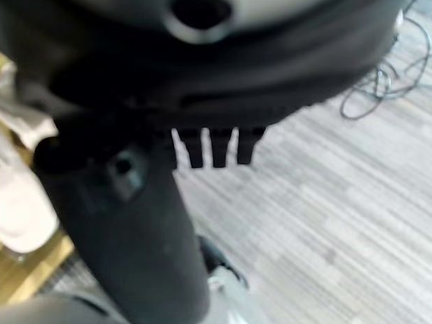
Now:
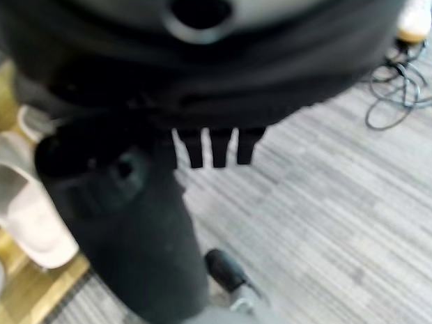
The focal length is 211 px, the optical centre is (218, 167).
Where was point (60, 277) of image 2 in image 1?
[37, 267]
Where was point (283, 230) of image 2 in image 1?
[261, 215]
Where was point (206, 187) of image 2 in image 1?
[188, 176]
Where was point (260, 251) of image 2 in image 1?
[240, 236]
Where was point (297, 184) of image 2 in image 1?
[276, 171]
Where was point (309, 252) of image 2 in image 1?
[285, 235]
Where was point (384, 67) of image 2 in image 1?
hidden
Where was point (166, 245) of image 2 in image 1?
on the gripper
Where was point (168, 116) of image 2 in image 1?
on the gripper
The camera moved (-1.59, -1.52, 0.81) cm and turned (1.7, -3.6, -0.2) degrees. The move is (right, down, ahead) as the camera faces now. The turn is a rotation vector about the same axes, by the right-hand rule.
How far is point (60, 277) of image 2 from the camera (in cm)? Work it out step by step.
Match in image 1: (37, 267)
Lens distortion: small
Without the rotation = (37, 267) rotated by (-1.7, 3.6, 0.2) degrees = (56, 269)
Shift in y = 269 - 277 = -8 px, too small to triangulate
Depth by eye ≈ 46.3 cm
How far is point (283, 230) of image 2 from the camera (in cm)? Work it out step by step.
Match in image 1: (261, 215)
Lens distortion: small
Without the rotation = (261, 215) rotated by (-1.7, 3.6, 0.2) degrees = (275, 223)
Shift in x = 275 - 283 = -8 px, too small to triangulate
Depth by eye ≈ 53.2 cm
